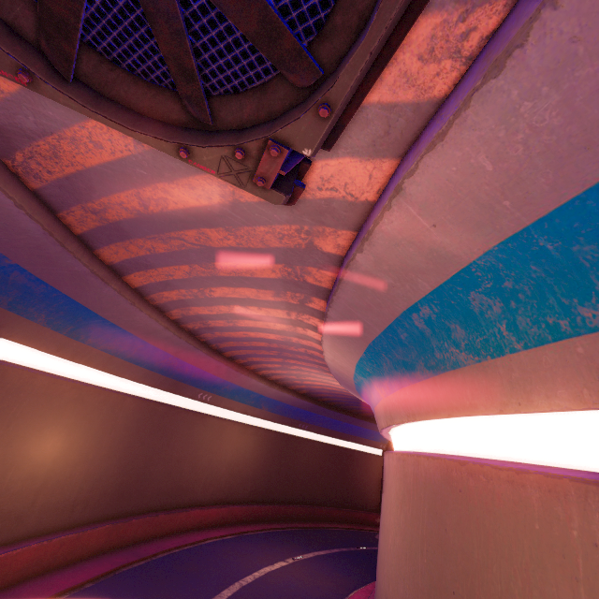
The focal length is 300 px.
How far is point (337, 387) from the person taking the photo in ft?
82.5

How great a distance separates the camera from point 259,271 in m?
9.73

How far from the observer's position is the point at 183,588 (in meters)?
14.4

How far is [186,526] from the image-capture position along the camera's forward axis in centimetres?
2117

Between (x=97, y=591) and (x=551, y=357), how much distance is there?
1879 centimetres

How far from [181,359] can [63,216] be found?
39.7ft

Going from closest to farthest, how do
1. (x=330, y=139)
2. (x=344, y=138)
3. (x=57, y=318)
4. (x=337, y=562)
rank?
1. (x=330, y=139)
2. (x=344, y=138)
3. (x=57, y=318)
4. (x=337, y=562)

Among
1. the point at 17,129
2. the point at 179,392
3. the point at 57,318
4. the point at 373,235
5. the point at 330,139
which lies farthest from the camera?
the point at 179,392

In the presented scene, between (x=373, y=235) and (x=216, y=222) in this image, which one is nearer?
(x=373, y=235)

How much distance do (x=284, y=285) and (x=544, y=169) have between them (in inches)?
300

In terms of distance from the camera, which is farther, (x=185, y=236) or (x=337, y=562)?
(x=337, y=562)

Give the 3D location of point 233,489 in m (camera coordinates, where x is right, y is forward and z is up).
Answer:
(-5.73, 26.00, -16.45)

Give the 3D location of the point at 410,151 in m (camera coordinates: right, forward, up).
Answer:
(1.61, 4.36, 2.16)

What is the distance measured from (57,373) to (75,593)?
29.4ft

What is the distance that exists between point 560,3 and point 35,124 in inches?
322

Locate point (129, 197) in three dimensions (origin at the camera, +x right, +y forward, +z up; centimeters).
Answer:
(-431, 761, 258)

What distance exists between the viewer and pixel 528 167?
11.0 ft

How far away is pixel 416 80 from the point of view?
3748 millimetres

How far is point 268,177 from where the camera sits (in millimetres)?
4559

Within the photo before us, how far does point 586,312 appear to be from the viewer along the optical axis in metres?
3.70

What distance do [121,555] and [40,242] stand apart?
16973 mm

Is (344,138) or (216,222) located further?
(216,222)

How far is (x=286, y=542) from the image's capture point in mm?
23906
